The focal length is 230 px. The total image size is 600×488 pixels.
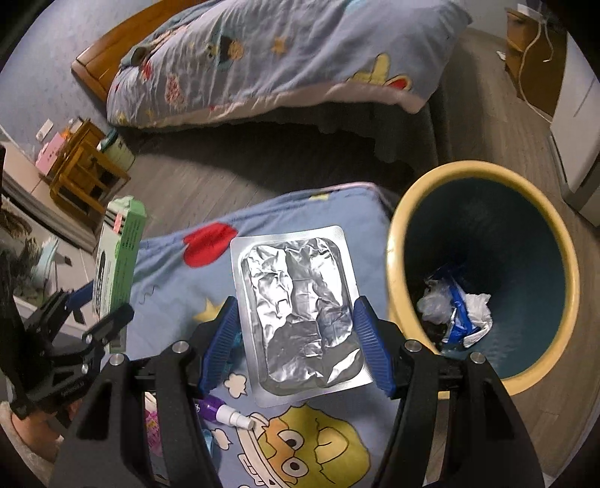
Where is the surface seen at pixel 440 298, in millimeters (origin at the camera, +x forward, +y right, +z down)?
(316, 234, 86)

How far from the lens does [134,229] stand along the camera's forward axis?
144 millimetres

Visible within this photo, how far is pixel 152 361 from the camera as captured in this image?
6.8cm

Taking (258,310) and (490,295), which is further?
(490,295)

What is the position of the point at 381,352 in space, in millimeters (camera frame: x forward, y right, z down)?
(79, 33, 42)

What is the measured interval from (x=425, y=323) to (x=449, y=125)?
359mm

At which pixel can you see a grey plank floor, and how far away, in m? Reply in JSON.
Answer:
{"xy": [210, 176], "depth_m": 0.765}

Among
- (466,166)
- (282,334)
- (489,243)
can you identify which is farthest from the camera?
(489,243)

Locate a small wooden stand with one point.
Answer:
(84, 169)

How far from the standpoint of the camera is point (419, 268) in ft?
1.172

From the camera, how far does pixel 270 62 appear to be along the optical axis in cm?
33.2

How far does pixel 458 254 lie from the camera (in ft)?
1.092

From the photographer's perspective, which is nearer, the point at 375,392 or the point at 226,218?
the point at 375,392

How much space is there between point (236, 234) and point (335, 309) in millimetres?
207

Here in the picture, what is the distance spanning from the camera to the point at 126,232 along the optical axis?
0.139 metres

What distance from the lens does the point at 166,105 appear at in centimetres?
65.8

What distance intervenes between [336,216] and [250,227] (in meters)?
0.109

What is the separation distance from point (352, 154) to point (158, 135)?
1.314 m

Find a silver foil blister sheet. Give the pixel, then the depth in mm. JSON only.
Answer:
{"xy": [300, 312], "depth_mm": 116}

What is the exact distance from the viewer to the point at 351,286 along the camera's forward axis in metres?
0.124
